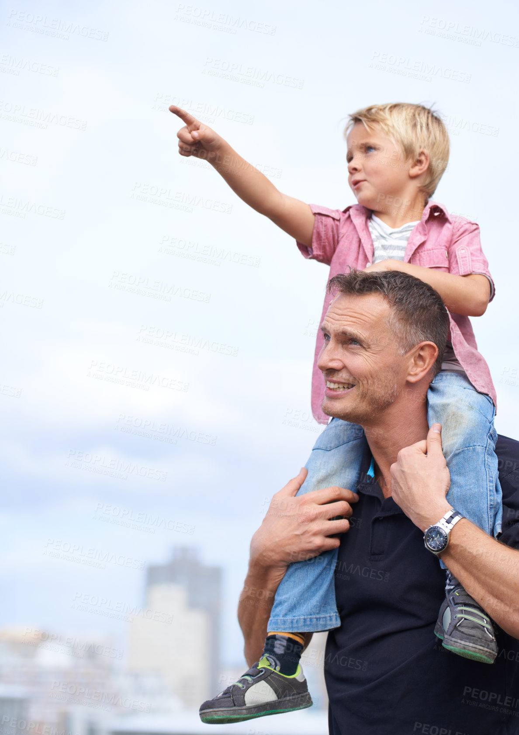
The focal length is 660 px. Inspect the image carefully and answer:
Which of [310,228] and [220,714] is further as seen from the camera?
[310,228]

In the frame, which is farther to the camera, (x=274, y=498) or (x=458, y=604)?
(x=274, y=498)

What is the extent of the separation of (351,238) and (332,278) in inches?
12.8

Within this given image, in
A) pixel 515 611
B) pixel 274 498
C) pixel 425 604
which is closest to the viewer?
pixel 515 611

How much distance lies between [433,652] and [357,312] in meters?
1.15

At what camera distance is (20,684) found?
87.9 ft

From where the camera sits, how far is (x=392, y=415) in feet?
7.74

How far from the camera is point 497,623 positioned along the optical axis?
1.88 meters

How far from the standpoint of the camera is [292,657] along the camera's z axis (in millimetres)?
2244

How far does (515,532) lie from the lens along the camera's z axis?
200 cm

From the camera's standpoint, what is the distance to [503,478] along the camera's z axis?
217 centimetres

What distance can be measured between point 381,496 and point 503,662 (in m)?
0.64

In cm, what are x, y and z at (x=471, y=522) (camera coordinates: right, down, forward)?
(63, 46, 196)

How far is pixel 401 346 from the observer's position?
92.4 inches

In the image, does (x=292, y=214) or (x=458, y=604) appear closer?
(x=458, y=604)

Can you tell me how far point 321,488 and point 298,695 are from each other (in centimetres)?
70

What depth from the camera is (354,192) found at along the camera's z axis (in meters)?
2.88

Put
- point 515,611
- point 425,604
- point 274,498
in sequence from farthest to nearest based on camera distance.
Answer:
point 274,498
point 425,604
point 515,611

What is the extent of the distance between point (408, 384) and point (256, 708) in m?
1.19

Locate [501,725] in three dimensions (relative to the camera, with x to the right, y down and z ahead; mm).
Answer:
(752, 1112, 2055)

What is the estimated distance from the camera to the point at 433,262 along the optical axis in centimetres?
267

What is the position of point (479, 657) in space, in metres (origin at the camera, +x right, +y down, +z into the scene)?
(0.60, 0.79, 1.81)

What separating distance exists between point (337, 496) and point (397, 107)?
5.69 feet
